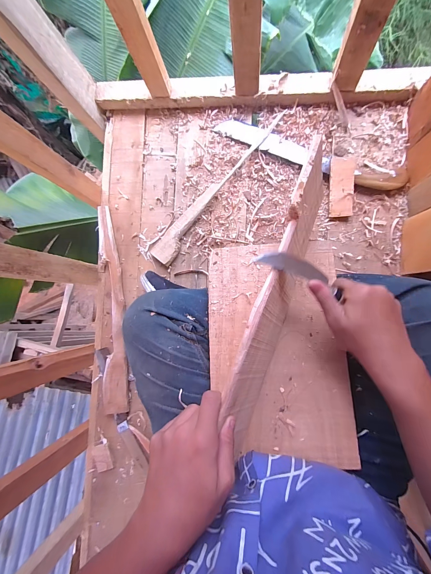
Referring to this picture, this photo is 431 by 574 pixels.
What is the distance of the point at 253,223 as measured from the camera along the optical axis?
0.594 meters

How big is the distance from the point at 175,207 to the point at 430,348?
549 millimetres

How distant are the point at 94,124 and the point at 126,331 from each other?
0.546m

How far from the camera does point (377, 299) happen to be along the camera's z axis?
0.286 m

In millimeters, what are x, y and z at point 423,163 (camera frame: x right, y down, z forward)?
(408, -243, 497)

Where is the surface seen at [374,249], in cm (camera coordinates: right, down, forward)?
(34.3, -8.2, 54.7)

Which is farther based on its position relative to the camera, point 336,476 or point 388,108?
point 388,108

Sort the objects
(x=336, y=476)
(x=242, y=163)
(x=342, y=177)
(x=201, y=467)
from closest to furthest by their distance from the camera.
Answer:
(x=201, y=467)
(x=336, y=476)
(x=342, y=177)
(x=242, y=163)

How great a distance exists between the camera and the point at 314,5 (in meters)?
1.069

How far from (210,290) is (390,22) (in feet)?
8.120

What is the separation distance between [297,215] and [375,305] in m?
0.137

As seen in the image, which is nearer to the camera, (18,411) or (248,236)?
(248,236)

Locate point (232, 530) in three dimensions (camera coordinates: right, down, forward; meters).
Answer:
(0.016, 0.224, 0.233)

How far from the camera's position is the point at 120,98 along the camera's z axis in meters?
0.609

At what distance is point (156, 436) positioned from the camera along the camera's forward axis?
261mm

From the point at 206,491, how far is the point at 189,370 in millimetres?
183

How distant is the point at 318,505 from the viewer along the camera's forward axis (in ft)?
0.943

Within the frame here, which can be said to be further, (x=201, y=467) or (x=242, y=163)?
(x=242, y=163)

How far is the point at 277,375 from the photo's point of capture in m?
0.374

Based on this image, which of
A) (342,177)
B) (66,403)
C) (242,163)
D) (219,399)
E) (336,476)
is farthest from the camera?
(66,403)

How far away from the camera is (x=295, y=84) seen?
0.555 meters

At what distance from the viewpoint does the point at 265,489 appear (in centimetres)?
28.7

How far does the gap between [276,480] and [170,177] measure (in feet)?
2.050
